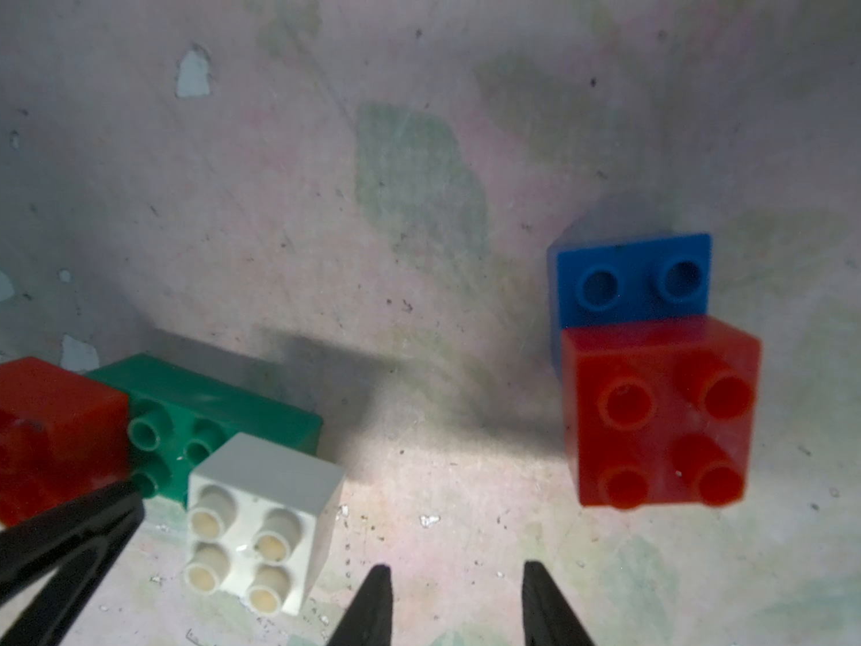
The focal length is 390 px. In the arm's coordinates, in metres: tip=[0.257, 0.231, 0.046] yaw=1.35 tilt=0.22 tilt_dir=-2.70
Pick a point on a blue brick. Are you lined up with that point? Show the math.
Blue brick: pixel (631, 281)
Where the gripper would land: (461, 487)
Offset right in the picture ≈ 0.038 m
Offset up in the picture ≈ 0.065 m
Picture right, in the arm's axes = (cos(yaw), sin(yaw)) = (cos(1.35), sin(1.35)) = (0.219, 0.976)
Picture up, in the arm's axes = (-sin(yaw), cos(yaw)) = (-0.976, 0.219)
Move = offset right × picture right + offset up × picture up = 0.038 × (0.219, 0.976) + 0.065 × (-0.976, 0.219) = (-0.055, 0.051) m
Goal = tip + move = (0.257, 0.231) + (-0.055, 0.051) = (0.202, 0.282) m
Length of the move = √((-0.055)² + 0.051²) = 0.075 m
Lined up (within 0.02 m)? 0.075 ≥ 0.02, so no
